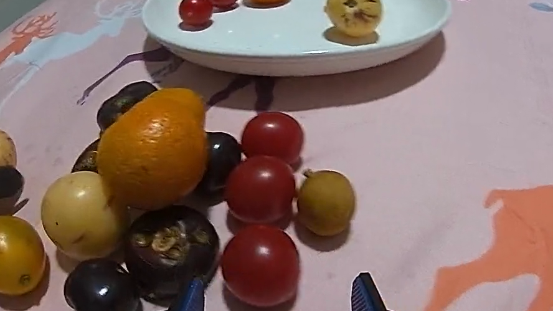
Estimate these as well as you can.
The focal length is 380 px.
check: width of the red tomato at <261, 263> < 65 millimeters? Yes
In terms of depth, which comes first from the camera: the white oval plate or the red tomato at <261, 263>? The red tomato
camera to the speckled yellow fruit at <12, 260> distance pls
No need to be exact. 135 millimeters
